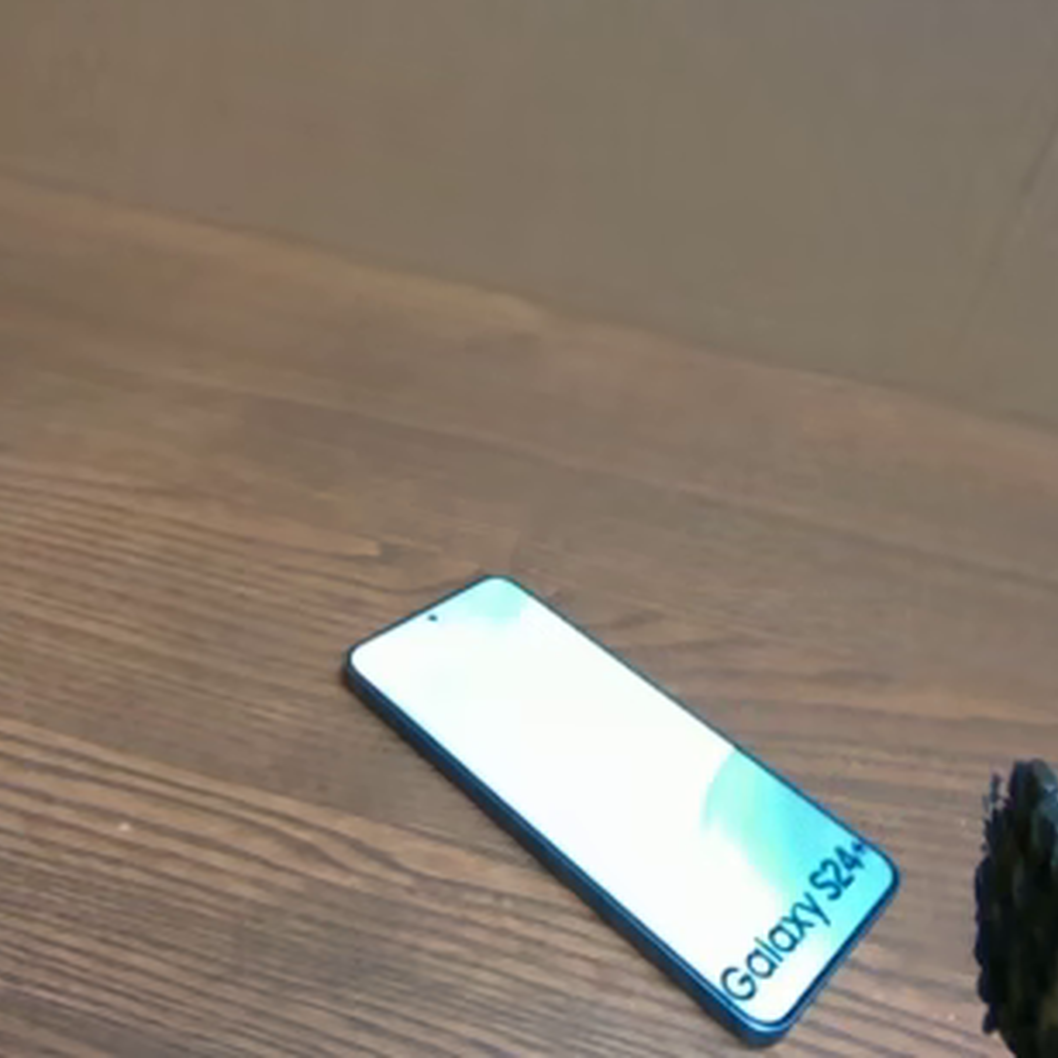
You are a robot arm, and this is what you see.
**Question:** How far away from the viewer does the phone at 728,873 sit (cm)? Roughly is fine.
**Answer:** The distance between the lens and the phone at 728,873 is 30 cm.

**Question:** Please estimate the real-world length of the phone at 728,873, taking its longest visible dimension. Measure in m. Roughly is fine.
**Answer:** The physical length of the phone at 728,873 comes to roughly 0.16 m.

